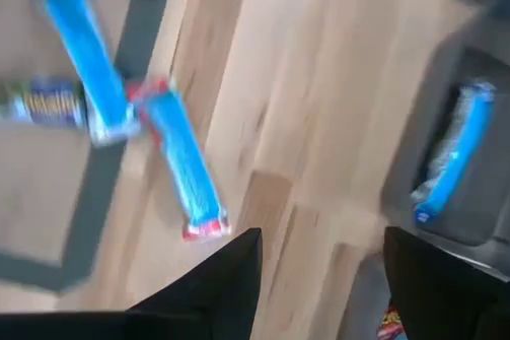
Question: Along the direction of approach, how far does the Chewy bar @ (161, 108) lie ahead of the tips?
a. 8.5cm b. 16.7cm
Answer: b. 16.7cm

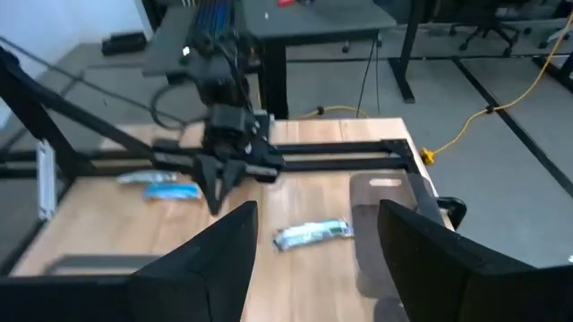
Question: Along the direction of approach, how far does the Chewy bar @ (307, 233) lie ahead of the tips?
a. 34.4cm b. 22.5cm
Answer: a. 34.4cm

